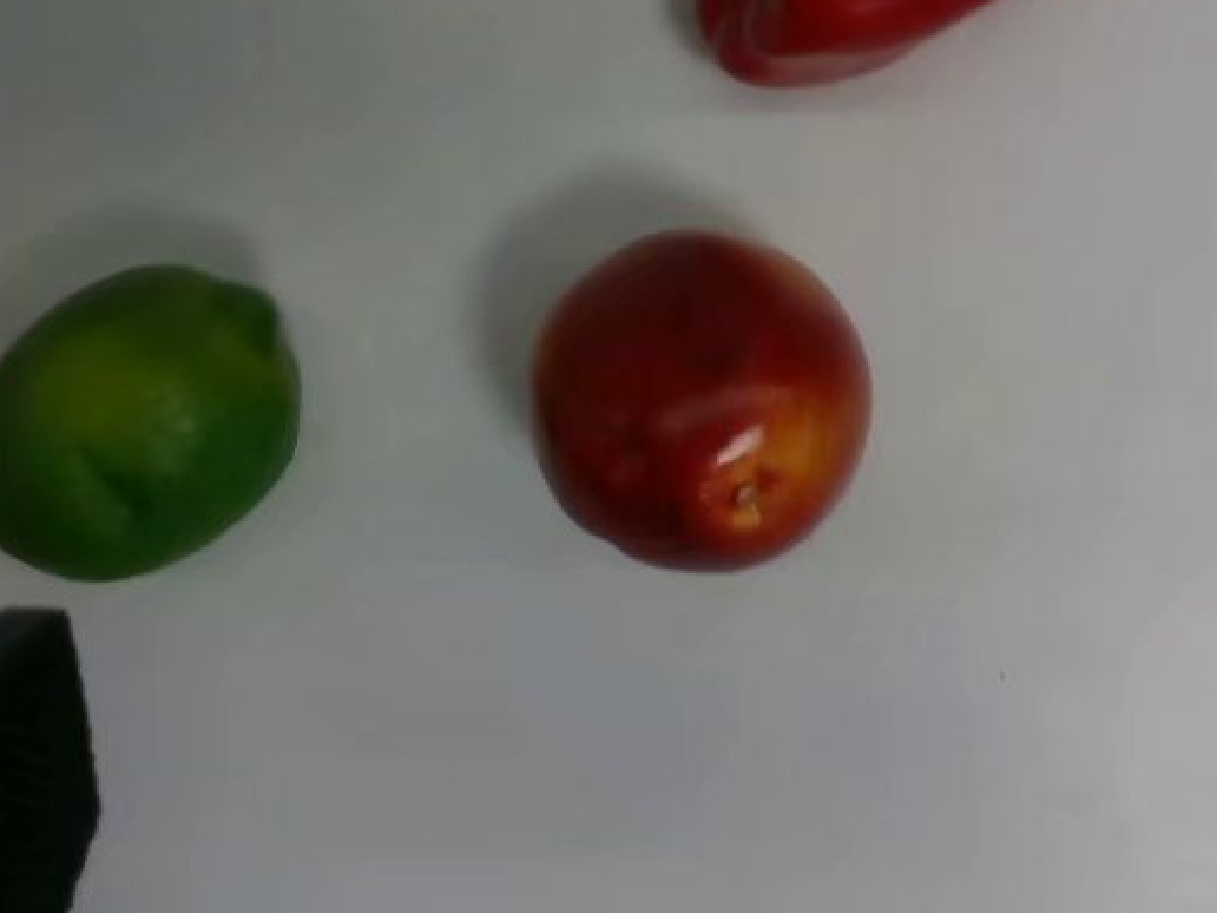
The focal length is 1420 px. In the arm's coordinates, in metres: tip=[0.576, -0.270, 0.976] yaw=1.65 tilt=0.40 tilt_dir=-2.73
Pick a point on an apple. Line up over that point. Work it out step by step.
Apple: pixel (701, 369)
Going straight down, the gripper lands at: (787, 489)
Error right in the picture ≈ -0.017 m
Error up in the picture ≈ 0.024 m
Picture right, in the arm's axes = (cos(yaw), sin(yaw)) = (cos(1.65), sin(1.65)) = (-0.079, 0.997)
Picture up, in the arm's axes = (-sin(yaw), cos(yaw)) = (-0.997, -0.079)
Move = error right × picture right + error up × picture up = -0.017 × (-0.079, 0.997) + 0.024 × (-0.997, -0.079) = (-0.023, -0.019) m
Target = tip + move = (0.576, -0.270) + (-0.023, -0.019) = (0.553, -0.289) m
Length of the move = √((-0.023)² + (-0.019)²) = 0.030 m
Lined up already (within 0.02 m)? 0.030 ≥ 0.02, so no
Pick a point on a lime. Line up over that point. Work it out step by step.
Lime: pixel (142, 411)
Going straight down, the gripper lands at: (787, 489)
Error right in the picture ≈ -0.139 m
Error up in the picture ≈ 0.015 m
Picture right, in the arm's axes = (cos(yaw), sin(yaw)) = (cos(1.65), sin(1.65)) = (-0.079, 0.997)
Picture up, in the arm's axes = (-sin(yaw), cos(yaw)) = (-0.997, -0.079)
Move = error right × picture right + error up × picture up = -0.139 × (-0.079, 0.997) + 0.015 × (-0.997, -0.079) = (-0.004, -0.140) m
Target = tip + move = (0.576, -0.270) + (-0.004, -0.140) = (0.572, -0.410) m
Length of the move = √((-0.004)² + (-0.140)²) = 0.140 m
Lined up already (within 0.02 m)? 0.140 ≥ 0.02, so no
